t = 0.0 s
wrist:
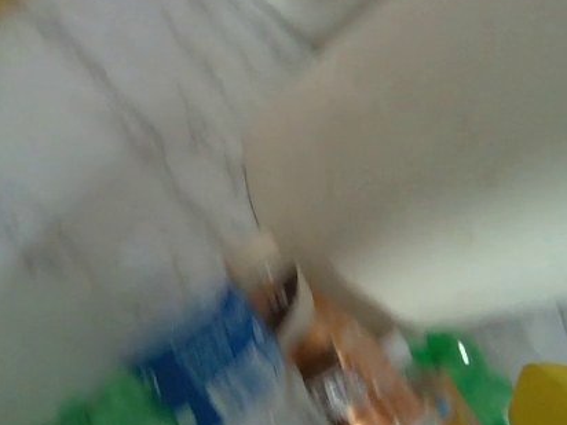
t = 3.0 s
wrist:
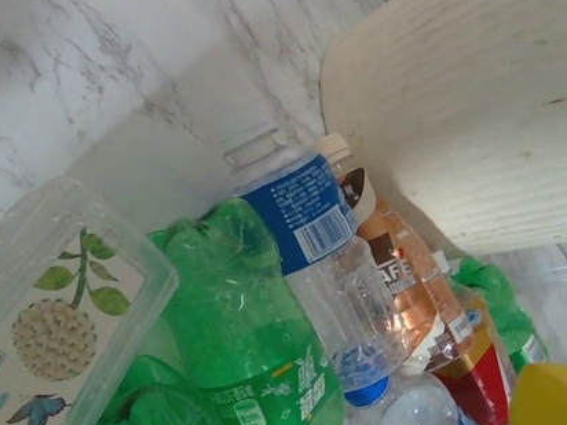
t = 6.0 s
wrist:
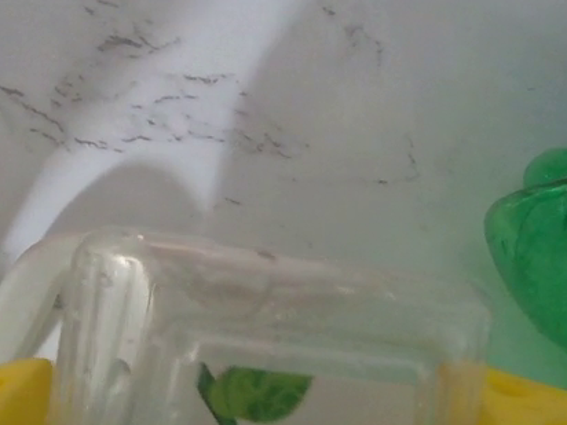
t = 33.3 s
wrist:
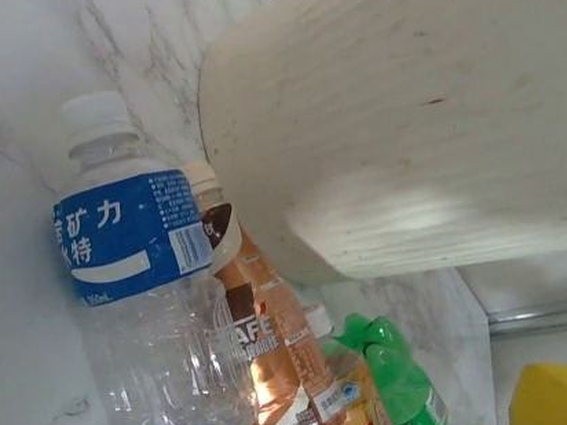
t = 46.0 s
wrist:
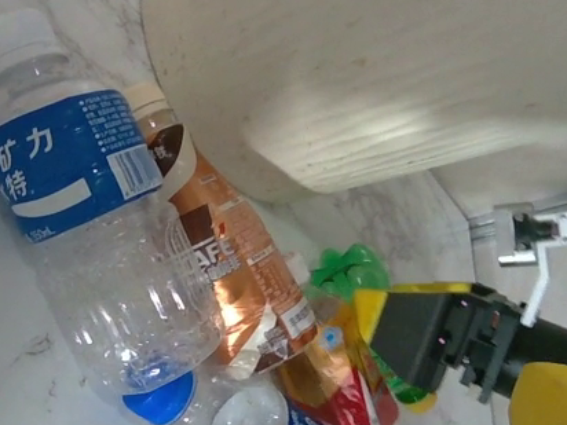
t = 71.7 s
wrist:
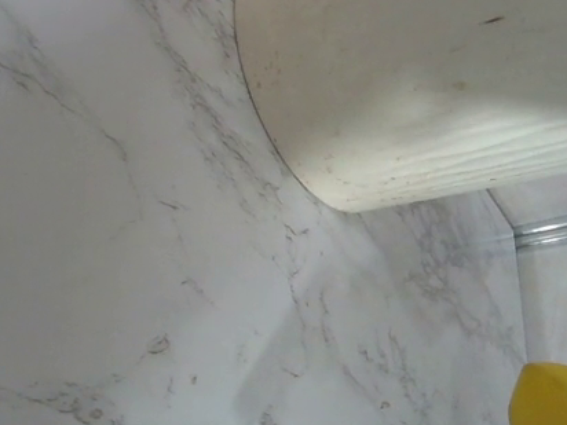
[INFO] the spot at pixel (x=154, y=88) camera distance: 28.4 centimeters
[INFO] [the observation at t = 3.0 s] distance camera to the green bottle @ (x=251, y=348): 21.5 centimeters
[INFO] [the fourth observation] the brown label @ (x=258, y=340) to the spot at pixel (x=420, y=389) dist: 18.5 centimeters
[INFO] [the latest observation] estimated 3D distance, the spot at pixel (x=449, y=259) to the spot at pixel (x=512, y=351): 21.3 centimeters
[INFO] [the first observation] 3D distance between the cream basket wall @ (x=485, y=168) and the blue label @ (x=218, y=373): 17.5 centimeters
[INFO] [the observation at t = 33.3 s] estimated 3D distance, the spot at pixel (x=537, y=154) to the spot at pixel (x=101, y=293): 21.0 centimeters
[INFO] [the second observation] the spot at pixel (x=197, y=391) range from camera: 19.5 centimeters
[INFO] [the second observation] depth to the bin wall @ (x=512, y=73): 33.7 centimeters
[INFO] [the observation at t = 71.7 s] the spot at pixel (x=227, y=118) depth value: 33.2 centimeters
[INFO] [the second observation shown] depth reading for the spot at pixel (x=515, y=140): 34.1 centimeters
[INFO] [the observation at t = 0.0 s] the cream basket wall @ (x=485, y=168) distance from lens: 29.3 centimeters
